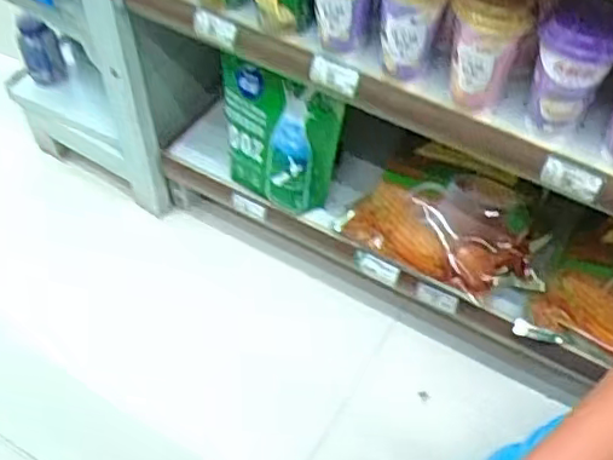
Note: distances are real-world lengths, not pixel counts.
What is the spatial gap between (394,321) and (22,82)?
717mm

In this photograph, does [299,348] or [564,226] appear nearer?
[564,226]

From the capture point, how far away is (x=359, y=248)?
1062mm

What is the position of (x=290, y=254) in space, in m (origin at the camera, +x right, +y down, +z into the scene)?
(-0.027, 0.042, 1.234)

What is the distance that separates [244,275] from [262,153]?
0.810ft

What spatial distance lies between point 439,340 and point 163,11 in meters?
0.649

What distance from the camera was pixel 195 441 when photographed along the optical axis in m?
1.269

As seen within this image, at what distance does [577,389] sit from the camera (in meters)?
1.103

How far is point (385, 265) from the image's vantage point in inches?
41.76

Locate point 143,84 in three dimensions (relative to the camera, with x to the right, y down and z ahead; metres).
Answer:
(-0.244, -0.218, 1.094)

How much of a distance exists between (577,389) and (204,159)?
679mm

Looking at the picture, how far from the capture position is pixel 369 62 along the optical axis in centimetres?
79.8

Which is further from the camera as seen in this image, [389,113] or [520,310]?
[520,310]

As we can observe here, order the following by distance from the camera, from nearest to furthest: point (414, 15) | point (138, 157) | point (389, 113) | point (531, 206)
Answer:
1. point (414, 15)
2. point (389, 113)
3. point (531, 206)
4. point (138, 157)

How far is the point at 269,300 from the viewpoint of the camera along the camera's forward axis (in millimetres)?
1202

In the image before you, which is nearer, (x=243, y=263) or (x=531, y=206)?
(x=531, y=206)

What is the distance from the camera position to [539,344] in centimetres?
100.3

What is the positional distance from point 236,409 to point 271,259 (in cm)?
27.2

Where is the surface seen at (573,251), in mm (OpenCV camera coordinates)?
(385, 30, 1035)

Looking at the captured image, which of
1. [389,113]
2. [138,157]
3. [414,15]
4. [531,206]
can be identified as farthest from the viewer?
[138,157]

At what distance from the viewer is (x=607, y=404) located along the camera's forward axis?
1.221 feet

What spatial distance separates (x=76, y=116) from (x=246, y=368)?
19.54 inches

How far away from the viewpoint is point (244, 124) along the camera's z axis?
3.387 feet
